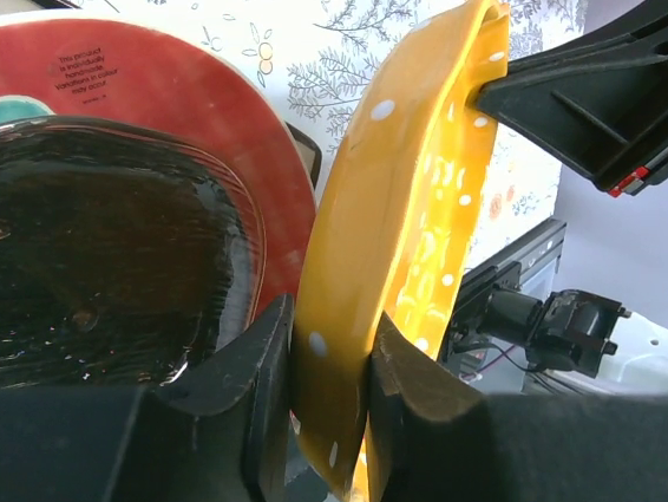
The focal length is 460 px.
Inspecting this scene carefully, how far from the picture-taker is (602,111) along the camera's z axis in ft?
0.74

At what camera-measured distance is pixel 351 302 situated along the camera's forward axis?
0.336 ft

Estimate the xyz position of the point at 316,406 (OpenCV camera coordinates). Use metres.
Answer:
(-0.004, 0.038, 0.112)

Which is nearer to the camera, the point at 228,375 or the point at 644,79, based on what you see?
the point at 228,375

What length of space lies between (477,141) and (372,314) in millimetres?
166

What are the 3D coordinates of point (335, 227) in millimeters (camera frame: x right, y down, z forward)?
(0, -5, 107)

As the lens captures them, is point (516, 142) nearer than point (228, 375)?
No

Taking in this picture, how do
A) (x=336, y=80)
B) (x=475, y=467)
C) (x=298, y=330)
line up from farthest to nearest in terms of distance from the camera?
(x=336, y=80), (x=298, y=330), (x=475, y=467)

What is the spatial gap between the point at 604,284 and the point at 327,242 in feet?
2.64

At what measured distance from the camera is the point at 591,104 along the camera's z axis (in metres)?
0.22

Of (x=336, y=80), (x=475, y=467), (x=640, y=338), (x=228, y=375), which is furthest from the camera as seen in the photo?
(x=640, y=338)

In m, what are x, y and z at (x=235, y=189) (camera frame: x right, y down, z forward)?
(-0.041, -0.025, 0.191)

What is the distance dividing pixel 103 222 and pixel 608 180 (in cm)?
23.4

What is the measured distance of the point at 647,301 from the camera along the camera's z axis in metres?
0.73

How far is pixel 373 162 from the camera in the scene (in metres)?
0.10

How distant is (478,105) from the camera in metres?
0.22

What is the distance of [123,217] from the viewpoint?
0.16m

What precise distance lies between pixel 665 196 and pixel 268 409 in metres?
0.77

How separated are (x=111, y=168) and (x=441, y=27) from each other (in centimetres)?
10.7

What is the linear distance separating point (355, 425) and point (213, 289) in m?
0.11

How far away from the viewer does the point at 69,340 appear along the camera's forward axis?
15.3 cm

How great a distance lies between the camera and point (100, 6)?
18.5 cm

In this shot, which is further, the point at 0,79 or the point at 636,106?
the point at 636,106
